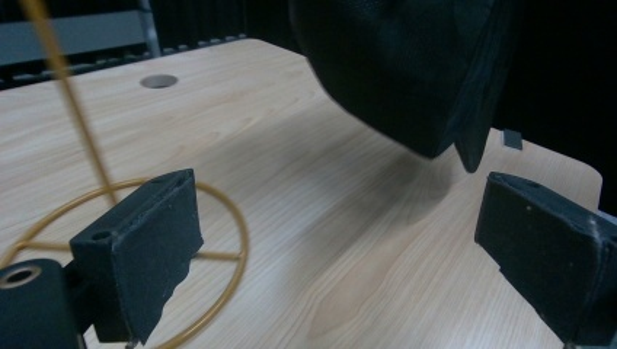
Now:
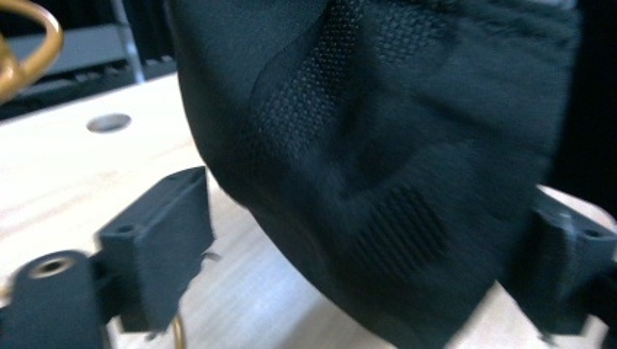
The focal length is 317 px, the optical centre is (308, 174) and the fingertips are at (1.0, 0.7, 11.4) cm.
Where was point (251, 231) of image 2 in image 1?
[292, 163]
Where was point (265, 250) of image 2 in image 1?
[304, 177]
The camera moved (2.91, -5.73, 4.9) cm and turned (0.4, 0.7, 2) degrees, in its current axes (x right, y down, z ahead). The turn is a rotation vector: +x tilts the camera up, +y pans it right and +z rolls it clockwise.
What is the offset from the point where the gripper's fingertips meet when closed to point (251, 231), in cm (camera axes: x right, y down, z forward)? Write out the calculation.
In image 1: (292, 163)
Lens distortion: small
With the camera's turn undone = (292, 163) rotated by (-0.4, -0.7, -2) degrees = (288, 166)
Parallax in y = 166 - 231 = -65 px
Pixels from centre = 166 - 174 = -8 px
Depth = (focal length × move down - pixels from centre × move ahead) / parallax = (317 × (-5.73) - (-8) × 4.9) / (-65) = (-1816.41 - (-39.2)) / (-65) = -1777.21 / (-65) = 27.3 cm
Right of the camera = (x - centre x) × depth / focal length = (251 - 308) × 27.3 / 317 = -4.9 cm
Down from the camera = (y - centre y) × depth / focal length = (231 - 174) × 27.3 / 317 = 4.9 cm
From the fingertips = (right, down, depth) - fingertips = (-4.9, 4.9, 27.3) - (1.0, 0.7, 11.4) = (-5.9, 4.2, 15.9) cm
Between the fingers? no
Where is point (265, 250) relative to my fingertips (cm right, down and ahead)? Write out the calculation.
In image 1: (304, 177)
Lens distortion: small
With the camera's turn undone = (304, 177) rotated by (-0.4, -0.7, -2) degrees = (300, 179)
Parallax in y = 179 - 250 = -71 px
Pixels from centre = 179 - 174 = 5 px
Depth = (focal length × move down - pixels from centre × move ahead) / parallax = (317 × (-5.73) - 5 × 4.9) / (-71) = (-1816.41 - 24.5) / (-71) = -1840.91 / (-71) = 25.9 cm
Right of the camera = (x - centre x) × depth / focal length = (265 - 308) × 25.9 / 317 = -3.5 cm
Down from the camera = (y - centre y) × depth / focal length = (250 - 174) × 25.9 / 317 = 6.2 cm
From the fingertips = (right, down, depth) - fingertips = (-3.5, 6.2, 25.9) - (1.0, 0.7, 11.4) = (-4.5, 5.5, 14.5) cm
Between the fingers? no
